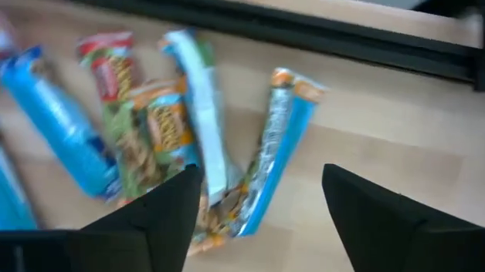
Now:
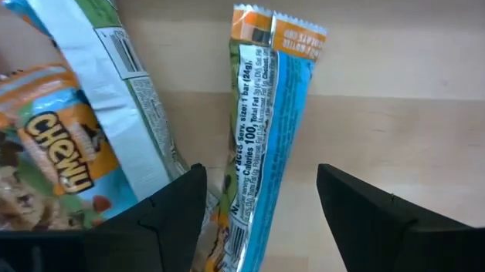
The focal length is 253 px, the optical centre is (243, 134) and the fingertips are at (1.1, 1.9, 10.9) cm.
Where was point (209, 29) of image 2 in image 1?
[256, 74]
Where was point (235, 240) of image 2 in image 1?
[251, 197]
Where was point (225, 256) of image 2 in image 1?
[243, 207]
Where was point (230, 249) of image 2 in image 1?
[247, 203]
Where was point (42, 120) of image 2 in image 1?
[161, 108]
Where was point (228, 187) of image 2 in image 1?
[251, 168]
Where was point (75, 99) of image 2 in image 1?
[179, 100]
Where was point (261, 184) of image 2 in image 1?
[273, 166]
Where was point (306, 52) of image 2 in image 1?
[312, 98]
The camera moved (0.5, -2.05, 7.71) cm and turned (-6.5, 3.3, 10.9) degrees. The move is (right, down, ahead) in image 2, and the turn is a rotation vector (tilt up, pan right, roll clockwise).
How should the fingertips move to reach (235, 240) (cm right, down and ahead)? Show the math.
Match in image 1: (251, 197)
Lens distortion: small
Corrected for the turn = (251, 197) rotated by (6.5, -3.3, -10.9) degrees = (245, 166)
Parallax in y = 166 − 240 = -74 px
Pixels from centre = 166 − 134 = 32 px
Depth = (focal length × move down − pixels from centre × move ahead) ÷ parallax = (253 × (-2.05) − 32 × 7.71) ÷ (-74) = (-518.65 − 246.72) ÷ (-74) = -765.37 ÷ (-74) = 10.3 cm
Right of the camera = (x − centre x) × depth ÷ focal length = (235 − 243) × 10.3 ÷ 253 = -0.3 cm
Down from the camera = (y − centre y) × depth ÷ focal length = (240 − 134) × 10.3 ÷ 253 = 4.3 cm
Offset = (right, down, depth) − fingertips = (-0.3, 4.3, 10.3) − (1.1, 1.9, 10.9) = (-1.4, 2.4, -0.6) cm
Would the fingertips close on that exact spot? no
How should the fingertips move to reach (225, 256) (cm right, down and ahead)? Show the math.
Match in image 1: (243, 207)
Lens distortion: small
Corrected for the turn = (243, 207) rotated by (6.5, -3.3, -10.9) degrees = (239, 177)
Parallax in y = 177 − 256 = -79 px
Pixels from centre = 177 − 134 = 43 px
Depth = (focal length × move down − pixels from centre × move ahead) ÷ parallax = (253 × (-2.05) − 43 × 7.71) ÷ (-79) = (-518.65 − 331.53) ÷ (-79) = -850.18 ÷ (-79) = 10.8 cm
Right of the camera = (x − centre x) × depth ÷ focal length = (225 − 243) × 10.8 ÷ 253 = -0.8 cm
Down from the camera = (y − centre y) × depth ÷ focal length = (256 − 134) × 10.8 ÷ 253 = 5.2 cm
Offset = (right, down, depth) − fingertips = (-0.8, 5.2, 10.8) − (1.1, 1.9, 10.9) = (-1.9, 3.3, -0.1) cm
Would the fingertips close on that exact spot? no
